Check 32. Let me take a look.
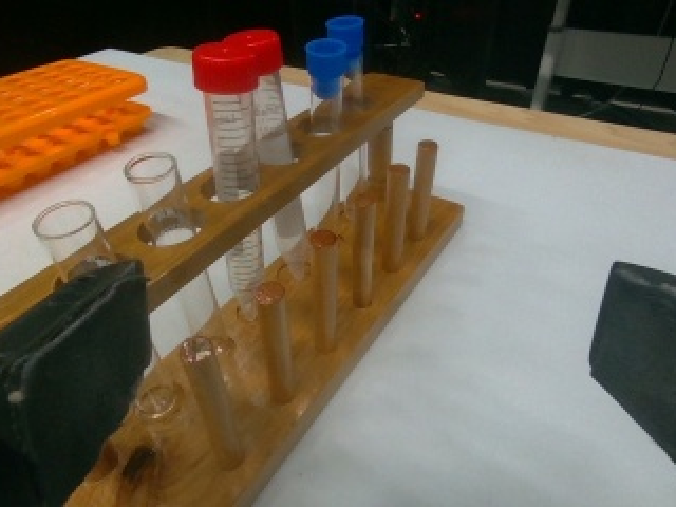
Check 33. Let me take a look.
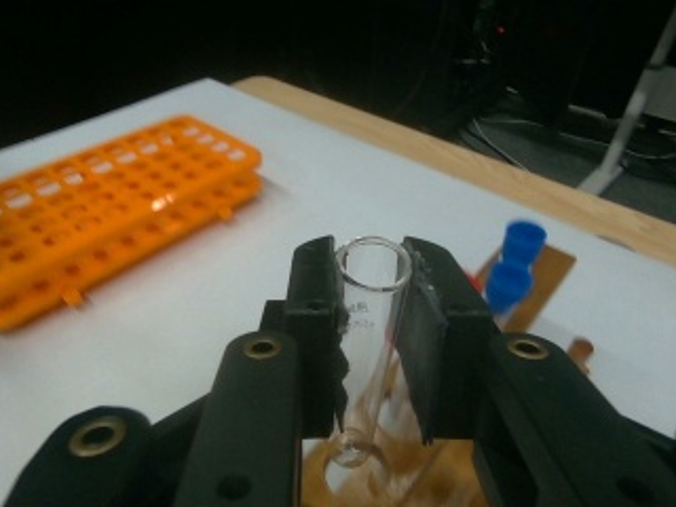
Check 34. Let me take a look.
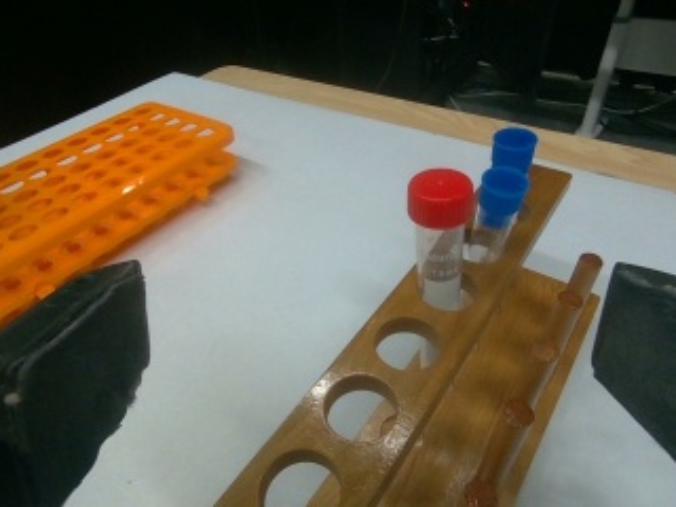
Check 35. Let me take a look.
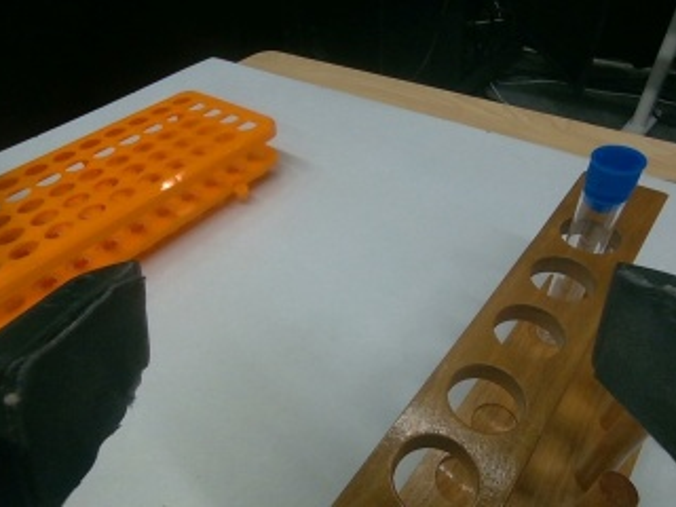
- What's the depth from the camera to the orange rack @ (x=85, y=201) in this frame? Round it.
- 30 centimeters
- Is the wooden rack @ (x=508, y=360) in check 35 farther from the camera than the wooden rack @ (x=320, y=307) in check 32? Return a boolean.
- false
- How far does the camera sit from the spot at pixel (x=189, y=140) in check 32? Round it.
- 40 centimeters
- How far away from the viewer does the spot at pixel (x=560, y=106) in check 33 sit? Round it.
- 158 centimeters
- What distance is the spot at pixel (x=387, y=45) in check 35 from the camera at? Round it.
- 151 centimeters
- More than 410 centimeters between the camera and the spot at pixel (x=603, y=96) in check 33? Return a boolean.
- false
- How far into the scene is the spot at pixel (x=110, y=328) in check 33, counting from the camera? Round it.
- 31 centimeters
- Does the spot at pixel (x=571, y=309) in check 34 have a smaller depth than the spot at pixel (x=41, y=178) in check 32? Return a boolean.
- true
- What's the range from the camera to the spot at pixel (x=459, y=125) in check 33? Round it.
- 187 centimeters
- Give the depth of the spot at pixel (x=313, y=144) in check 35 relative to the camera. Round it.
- 42 centimeters
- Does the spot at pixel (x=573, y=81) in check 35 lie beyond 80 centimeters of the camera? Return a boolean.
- true
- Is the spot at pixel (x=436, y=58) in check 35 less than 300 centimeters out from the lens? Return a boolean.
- true
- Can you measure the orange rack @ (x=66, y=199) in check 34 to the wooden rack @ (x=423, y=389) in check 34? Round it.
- 29 centimeters
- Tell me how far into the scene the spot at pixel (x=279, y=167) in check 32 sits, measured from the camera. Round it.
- 18 centimeters
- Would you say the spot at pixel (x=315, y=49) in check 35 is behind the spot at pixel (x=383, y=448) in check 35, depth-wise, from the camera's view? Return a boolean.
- true
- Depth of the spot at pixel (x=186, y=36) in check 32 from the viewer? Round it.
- 157 centimeters
